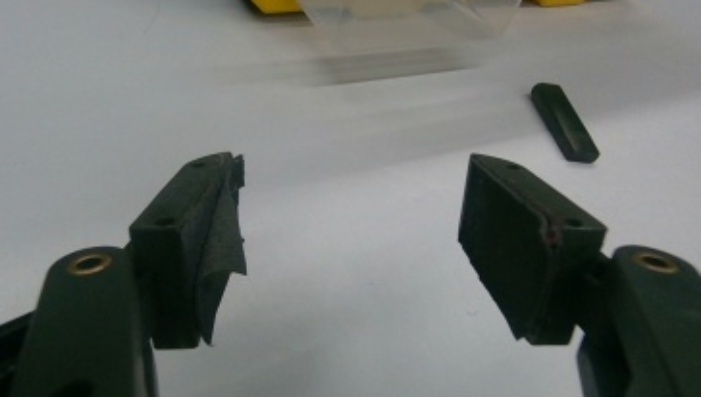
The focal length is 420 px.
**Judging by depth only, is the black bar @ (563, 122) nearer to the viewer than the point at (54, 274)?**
no

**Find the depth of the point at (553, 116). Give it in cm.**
24.5 cm

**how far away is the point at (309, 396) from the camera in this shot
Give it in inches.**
4.8 in

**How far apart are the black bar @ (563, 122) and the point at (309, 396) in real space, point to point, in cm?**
20.3 cm

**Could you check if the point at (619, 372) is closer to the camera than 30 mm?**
no

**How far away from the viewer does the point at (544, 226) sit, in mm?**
82 mm

